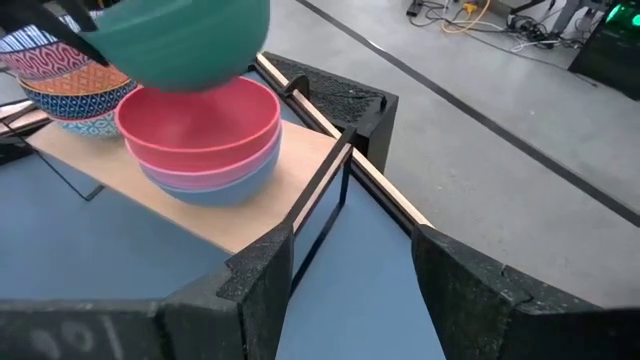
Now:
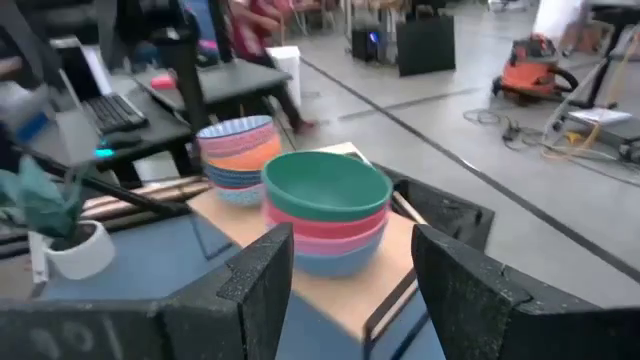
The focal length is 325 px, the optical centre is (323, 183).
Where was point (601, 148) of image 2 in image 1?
[492, 19]
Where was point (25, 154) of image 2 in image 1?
out of view
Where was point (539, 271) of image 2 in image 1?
[437, 144]
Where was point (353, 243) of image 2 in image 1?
[234, 172]
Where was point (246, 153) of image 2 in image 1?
[80, 70]
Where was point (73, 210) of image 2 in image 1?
out of view
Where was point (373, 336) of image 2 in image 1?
hidden
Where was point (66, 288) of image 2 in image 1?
out of view
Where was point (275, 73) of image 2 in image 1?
out of view
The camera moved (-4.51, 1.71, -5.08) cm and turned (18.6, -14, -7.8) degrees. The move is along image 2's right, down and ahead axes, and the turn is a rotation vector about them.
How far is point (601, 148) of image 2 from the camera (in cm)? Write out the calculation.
Same point in image 1: (492, 19)
Lens distortion: small
Without the rotation = (492, 19) rotated by (-18.6, 14, 7.8) degrees = (602, 150)
Disparity in y = 150 - 148 = 2 px, too small to triangulate
Depth ≈ 309.9 cm
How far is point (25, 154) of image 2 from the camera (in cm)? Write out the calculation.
Same point in image 1: out of view, so can't triangulate
Depth ≈ 62.0 cm
